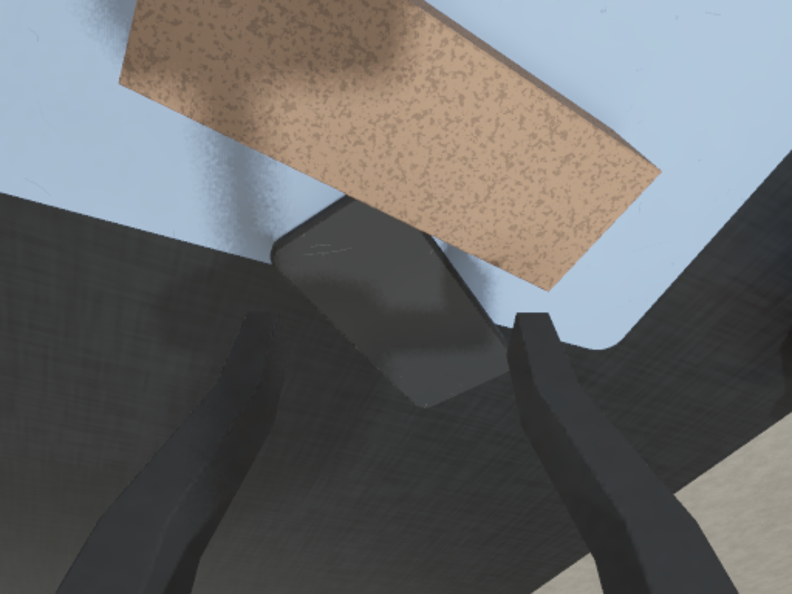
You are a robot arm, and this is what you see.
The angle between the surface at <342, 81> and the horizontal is 0 degrees.
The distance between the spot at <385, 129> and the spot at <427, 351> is 5.7 inches.
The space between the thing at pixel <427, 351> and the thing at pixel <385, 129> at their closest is 0.2 inches.
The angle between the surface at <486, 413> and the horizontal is 0 degrees.
